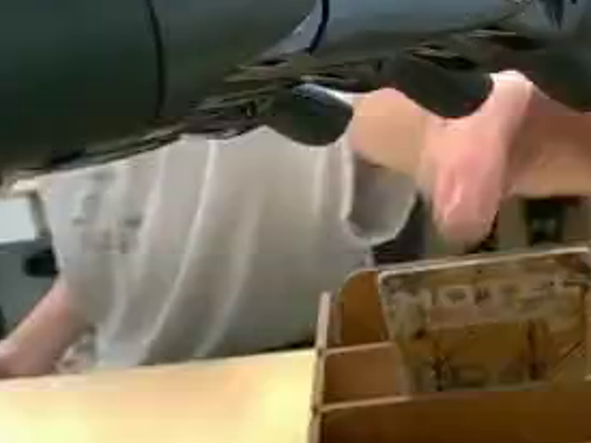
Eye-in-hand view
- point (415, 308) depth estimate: 222 millimeters
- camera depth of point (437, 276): 215 millimeters
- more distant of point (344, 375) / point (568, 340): point (344, 375)
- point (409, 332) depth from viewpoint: 228 millimeters
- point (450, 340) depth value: 228 millimeters
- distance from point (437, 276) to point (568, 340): 40 millimeters
